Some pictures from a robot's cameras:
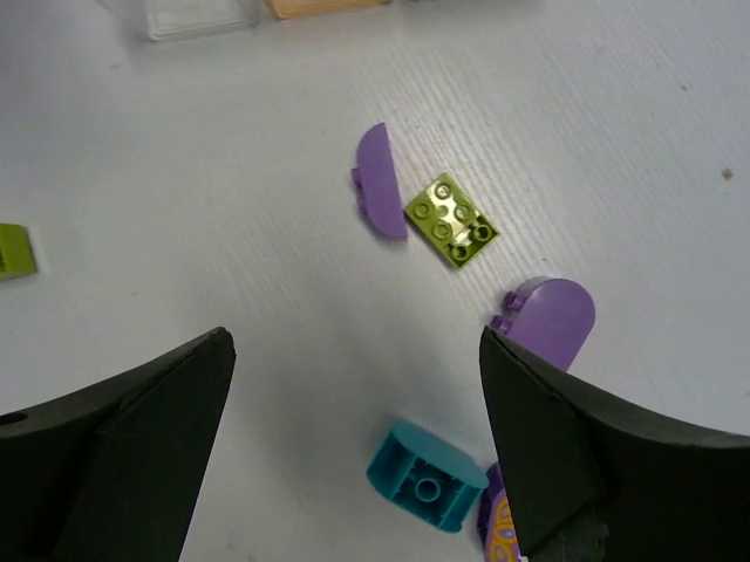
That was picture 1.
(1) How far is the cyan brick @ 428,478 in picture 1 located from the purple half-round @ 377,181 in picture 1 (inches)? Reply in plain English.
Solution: It comes to 6.4 inches.
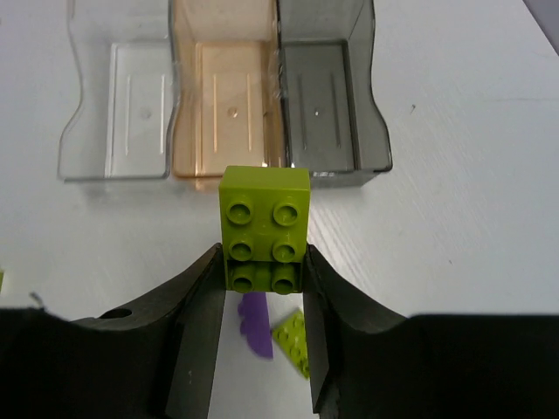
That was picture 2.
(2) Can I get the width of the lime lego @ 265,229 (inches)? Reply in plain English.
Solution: Probably around 1.3 inches.
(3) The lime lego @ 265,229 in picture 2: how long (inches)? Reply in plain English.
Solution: Approximately 2.0 inches.
